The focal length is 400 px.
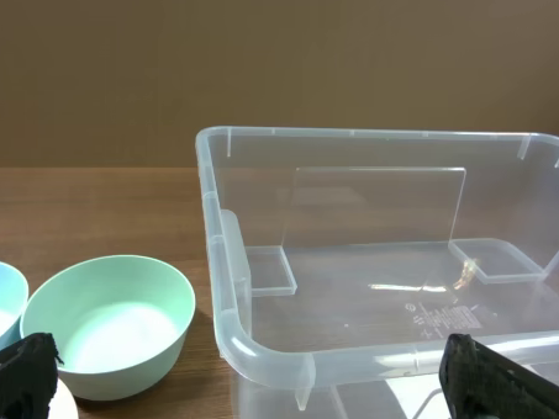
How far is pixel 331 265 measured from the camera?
0.421m

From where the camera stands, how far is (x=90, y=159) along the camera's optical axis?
22.49 inches

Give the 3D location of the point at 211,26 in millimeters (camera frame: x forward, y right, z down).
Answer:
(513, -88, -237)

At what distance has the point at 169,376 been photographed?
28.6cm

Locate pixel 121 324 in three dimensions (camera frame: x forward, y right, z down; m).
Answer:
(0.320, -0.130, 0.095)

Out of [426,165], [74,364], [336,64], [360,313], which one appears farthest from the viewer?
[336,64]

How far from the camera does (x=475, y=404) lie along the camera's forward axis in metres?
0.084

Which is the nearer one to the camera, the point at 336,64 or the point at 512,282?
the point at 512,282

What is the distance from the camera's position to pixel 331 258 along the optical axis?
432 millimetres

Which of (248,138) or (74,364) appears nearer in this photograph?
(74,364)

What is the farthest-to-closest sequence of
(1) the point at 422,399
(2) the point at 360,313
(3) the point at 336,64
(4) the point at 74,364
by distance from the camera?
1. (3) the point at 336,64
2. (2) the point at 360,313
3. (4) the point at 74,364
4. (1) the point at 422,399

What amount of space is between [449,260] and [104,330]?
358mm

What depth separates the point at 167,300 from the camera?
1.079 ft

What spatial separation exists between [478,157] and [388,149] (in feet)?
0.324

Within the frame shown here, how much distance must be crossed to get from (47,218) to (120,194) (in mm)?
96

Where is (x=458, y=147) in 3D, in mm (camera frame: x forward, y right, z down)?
(410, 177, -62)

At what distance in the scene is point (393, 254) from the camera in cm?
45.0

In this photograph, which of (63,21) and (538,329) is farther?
(63,21)

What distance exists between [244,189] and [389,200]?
0.152m

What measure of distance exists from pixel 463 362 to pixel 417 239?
38.4cm

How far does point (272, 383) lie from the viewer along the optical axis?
14.1cm

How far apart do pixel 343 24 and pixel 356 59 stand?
0.053 meters

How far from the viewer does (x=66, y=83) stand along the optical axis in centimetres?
51.2
